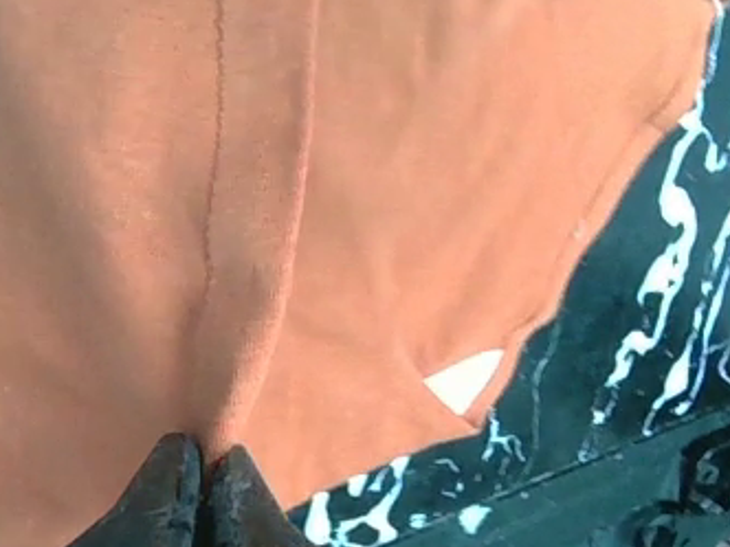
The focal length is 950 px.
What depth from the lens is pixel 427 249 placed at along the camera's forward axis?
278mm

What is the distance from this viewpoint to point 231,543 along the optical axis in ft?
0.313

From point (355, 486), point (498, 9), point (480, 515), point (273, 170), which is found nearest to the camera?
point (273, 170)

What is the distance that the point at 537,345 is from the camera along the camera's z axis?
0.343m

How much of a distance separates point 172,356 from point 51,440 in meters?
0.039

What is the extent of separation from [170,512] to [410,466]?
0.750ft

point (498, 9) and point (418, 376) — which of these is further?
point (418, 376)

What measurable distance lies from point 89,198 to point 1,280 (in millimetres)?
27

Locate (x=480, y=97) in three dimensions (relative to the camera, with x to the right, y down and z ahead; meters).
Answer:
(0.029, -0.046, 0.264)

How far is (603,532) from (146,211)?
338 millimetres

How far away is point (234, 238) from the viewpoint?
0.146 metres

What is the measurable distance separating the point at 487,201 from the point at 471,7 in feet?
0.193

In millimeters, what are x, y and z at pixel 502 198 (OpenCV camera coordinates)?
(38, -21, 287)

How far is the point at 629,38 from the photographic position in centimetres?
28.9

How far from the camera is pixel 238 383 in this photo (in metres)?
0.141

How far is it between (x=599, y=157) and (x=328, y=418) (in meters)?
0.115

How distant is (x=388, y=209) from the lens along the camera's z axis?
262 mm

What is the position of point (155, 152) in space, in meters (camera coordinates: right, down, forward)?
(-0.034, -0.019, 0.150)

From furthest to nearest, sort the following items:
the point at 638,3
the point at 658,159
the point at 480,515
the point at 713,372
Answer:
1. the point at 713,372
2. the point at 480,515
3. the point at 658,159
4. the point at 638,3

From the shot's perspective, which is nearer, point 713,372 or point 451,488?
point 451,488

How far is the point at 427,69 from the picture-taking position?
0.817 feet

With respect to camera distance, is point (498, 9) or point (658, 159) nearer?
point (498, 9)

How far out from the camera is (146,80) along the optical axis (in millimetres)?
151
